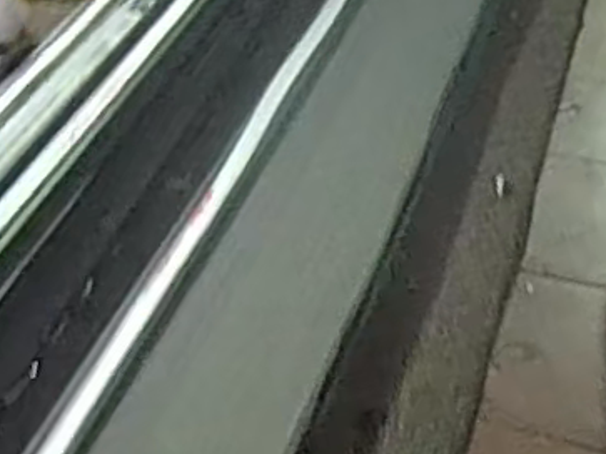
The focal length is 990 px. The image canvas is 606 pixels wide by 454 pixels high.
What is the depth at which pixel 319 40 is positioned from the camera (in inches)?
32.03

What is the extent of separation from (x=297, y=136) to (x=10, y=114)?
0.208 m

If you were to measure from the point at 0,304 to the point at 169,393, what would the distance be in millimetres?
132

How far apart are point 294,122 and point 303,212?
0.106m

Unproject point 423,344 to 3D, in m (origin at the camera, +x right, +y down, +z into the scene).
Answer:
(0.070, 0.071, 0.598)

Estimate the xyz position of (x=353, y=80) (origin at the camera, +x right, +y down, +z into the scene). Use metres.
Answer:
(0.037, -0.115, 0.788)

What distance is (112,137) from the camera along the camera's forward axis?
69.2cm

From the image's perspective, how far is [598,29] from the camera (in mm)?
2491

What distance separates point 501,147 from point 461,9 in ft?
0.562

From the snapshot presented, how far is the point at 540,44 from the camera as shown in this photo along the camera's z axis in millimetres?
837

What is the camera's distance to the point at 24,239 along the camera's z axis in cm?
61.8

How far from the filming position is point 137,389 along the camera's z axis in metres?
0.539

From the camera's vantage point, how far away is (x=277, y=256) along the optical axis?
0.626 meters

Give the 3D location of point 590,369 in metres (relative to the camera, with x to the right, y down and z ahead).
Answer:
(0.533, 0.269, 1.896)

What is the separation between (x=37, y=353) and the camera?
1.959ft

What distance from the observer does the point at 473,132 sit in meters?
0.750
